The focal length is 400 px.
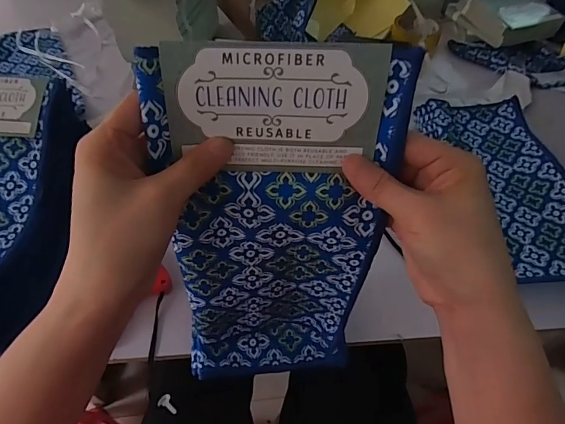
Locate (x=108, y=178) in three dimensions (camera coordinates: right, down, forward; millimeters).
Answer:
(-87, -17, 199)

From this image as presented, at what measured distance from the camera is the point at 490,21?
2.573 feet

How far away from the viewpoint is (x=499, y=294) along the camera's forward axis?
20.9 centimetres

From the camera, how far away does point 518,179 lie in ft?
1.804

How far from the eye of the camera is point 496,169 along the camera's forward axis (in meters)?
0.563

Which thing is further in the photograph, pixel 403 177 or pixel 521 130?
pixel 521 130

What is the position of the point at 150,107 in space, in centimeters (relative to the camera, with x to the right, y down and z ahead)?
(-7.1, -5.6, 21.2)

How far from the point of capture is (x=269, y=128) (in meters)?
0.230

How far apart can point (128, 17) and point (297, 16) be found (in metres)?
0.283

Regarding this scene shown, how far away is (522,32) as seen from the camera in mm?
804

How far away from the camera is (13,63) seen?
0.723 meters

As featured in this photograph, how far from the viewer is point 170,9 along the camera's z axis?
57.3cm

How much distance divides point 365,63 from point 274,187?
8.7 cm

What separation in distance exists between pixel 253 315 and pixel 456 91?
591mm

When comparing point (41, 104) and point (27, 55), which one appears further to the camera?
point (27, 55)

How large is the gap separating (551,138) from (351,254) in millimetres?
637

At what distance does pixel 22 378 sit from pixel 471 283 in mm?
228

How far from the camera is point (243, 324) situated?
38.8 centimetres

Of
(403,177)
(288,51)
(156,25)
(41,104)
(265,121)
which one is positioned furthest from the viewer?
(156,25)

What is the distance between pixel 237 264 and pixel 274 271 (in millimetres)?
31

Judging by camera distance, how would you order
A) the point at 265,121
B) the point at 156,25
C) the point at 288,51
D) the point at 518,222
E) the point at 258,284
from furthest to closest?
1. the point at 156,25
2. the point at 518,222
3. the point at 258,284
4. the point at 265,121
5. the point at 288,51

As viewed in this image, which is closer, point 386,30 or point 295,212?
point 295,212

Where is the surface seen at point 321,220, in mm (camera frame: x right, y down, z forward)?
(25, 5, 256)
